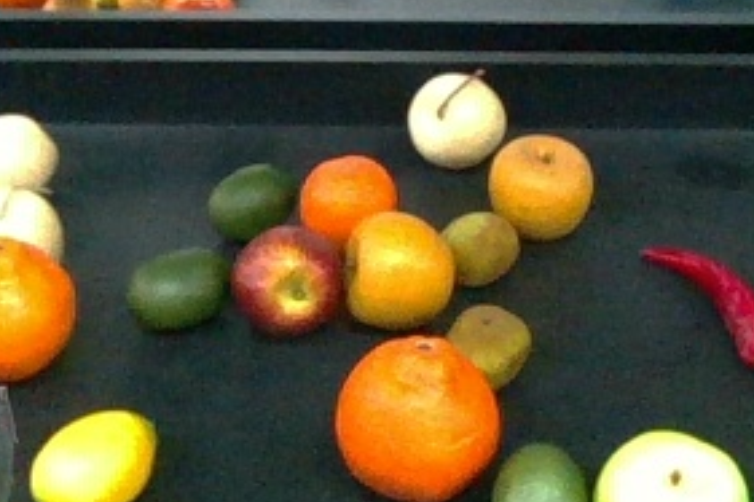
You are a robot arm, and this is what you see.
If the lemon stays put and the large orange at pixel [414, 420] is nudged so they touch, which way is the large orange at pixel [414, 420] nudged, right or left, as the camera sees it?
left
Which way, left or right, should the view swing so the shot moves off the red chilli and onto the lemon?
left
Suppose the picture is mirrored top-to-bottom. Is the red chilli then to the left or right of the large orange at pixel [414, 420]?
right
